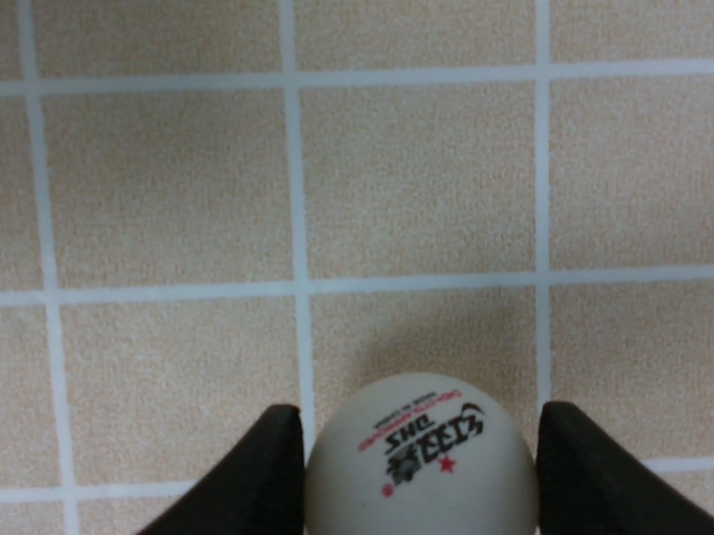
The distance between the lens and the point at (x=45, y=72) is 13.2 centimeters.
Taking depth into account, the point at (x=586, y=211) and the point at (x=576, y=435) are 5.2 centimeters apart.
Relative to the camera, the point at (x=586, y=211) sits at a depth of 13.2 centimeters.
